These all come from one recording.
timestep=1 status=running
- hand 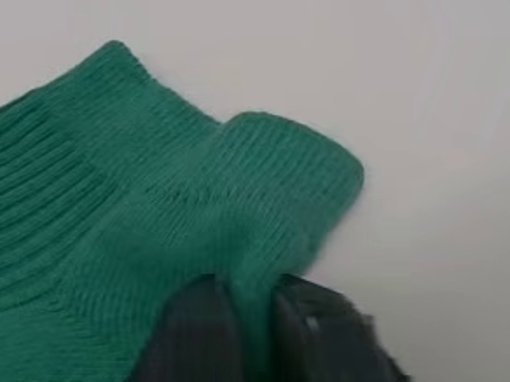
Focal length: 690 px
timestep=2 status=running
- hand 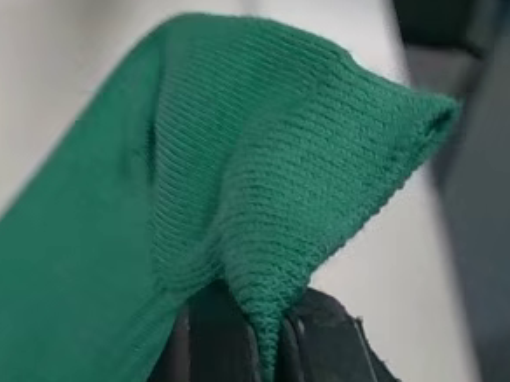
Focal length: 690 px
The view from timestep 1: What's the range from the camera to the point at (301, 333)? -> 73 millimeters
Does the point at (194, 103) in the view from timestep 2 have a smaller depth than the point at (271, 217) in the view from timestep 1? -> No
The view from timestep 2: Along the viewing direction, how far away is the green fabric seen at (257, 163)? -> 100 millimeters
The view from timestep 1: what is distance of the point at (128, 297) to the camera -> 98 millimeters
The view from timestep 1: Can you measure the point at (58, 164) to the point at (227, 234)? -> 33 millimeters
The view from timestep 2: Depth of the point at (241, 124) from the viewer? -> 113 millimeters
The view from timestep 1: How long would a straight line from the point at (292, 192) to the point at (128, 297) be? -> 29 millimeters
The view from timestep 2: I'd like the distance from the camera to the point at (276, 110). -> 108 millimeters
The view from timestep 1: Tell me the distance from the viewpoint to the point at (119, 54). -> 126 millimeters
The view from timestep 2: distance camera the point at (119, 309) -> 116 millimeters
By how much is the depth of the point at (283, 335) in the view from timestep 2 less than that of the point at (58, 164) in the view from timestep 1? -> 39 millimeters
